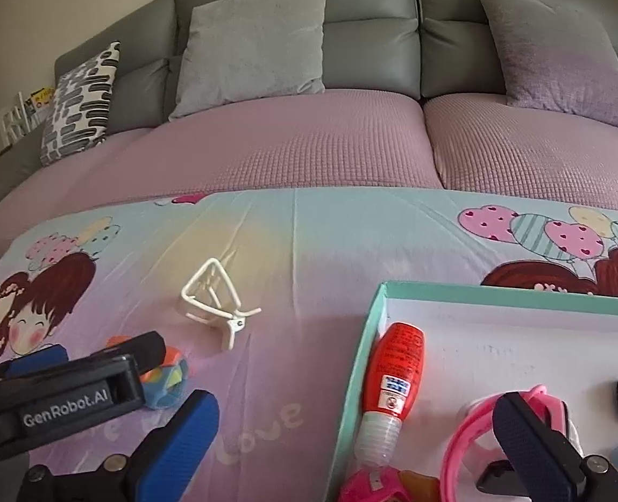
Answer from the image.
Of pixel (341,306) and pixel (205,412), the shallower in depth is pixel (205,412).
The actual distance between pixel (107,410) and pixel (205,412) is close to 4 cm.
Of the pair pixel (422,148) and pixel (206,140), the one farther out is pixel (206,140).
The distance from pixel (422,148) to pixel (610,260) is 33 cm.
The segment joining pixel (341,306) and pixel (206,140) has a length of 47 cm.
